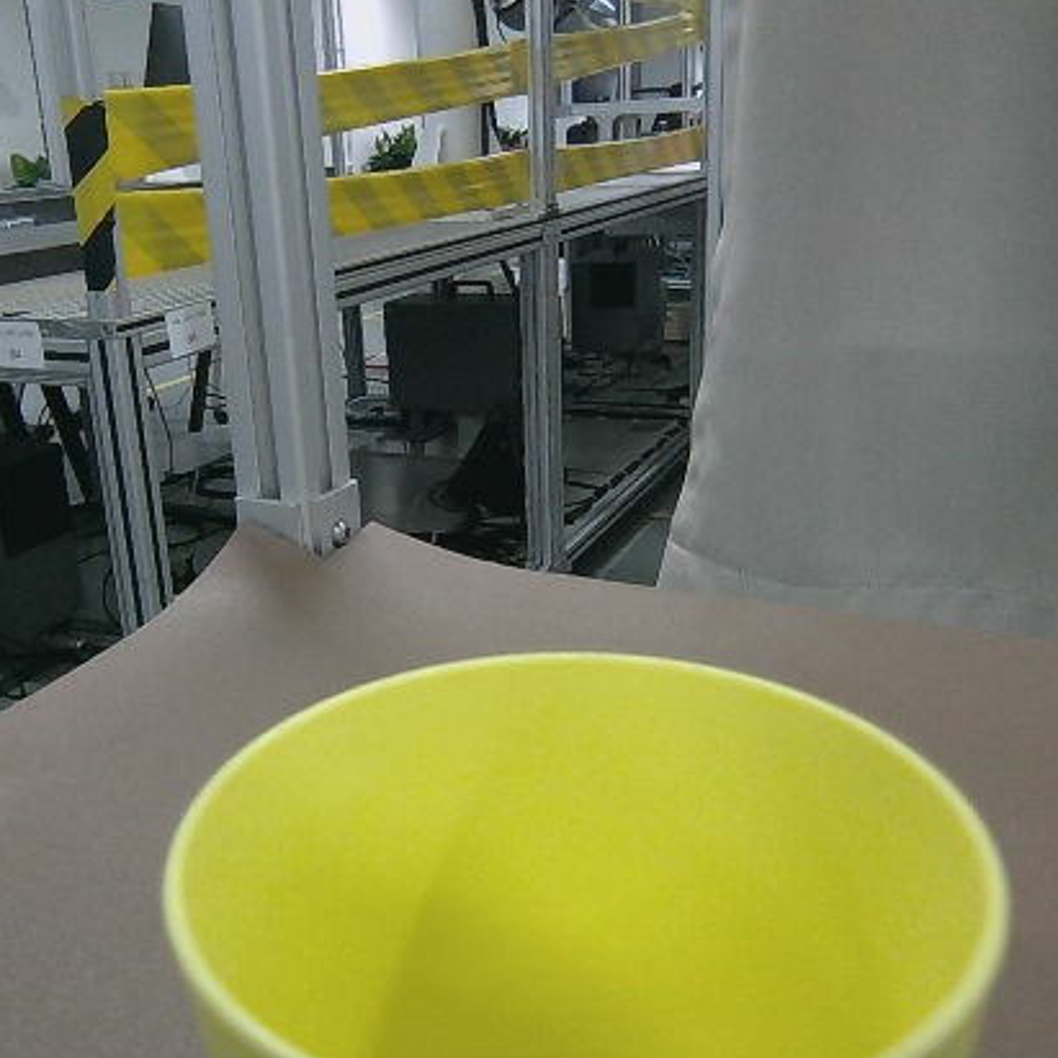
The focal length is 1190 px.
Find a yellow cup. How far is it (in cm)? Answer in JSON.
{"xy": [541, 886], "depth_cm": 16.4}
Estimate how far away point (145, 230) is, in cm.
130.1
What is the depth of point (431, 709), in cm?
15.5
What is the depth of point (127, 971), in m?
0.241
